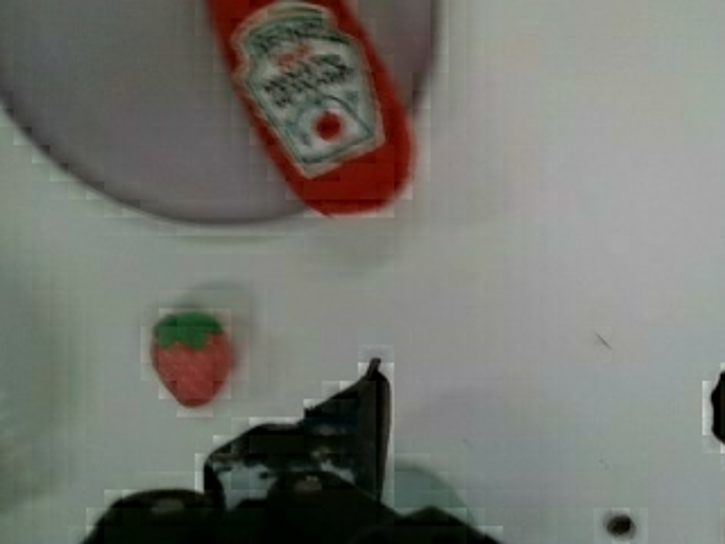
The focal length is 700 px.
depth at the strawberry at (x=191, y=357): 38.0 centimeters
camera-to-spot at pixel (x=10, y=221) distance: 42.5 centimeters
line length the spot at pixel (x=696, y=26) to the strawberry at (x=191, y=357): 33.7 centimeters
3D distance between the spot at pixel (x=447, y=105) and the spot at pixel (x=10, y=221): 26.3 centimeters
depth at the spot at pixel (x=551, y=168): 38.9 centimeters
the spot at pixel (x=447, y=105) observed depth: 40.1 centimeters
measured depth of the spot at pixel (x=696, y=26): 38.8 centimeters
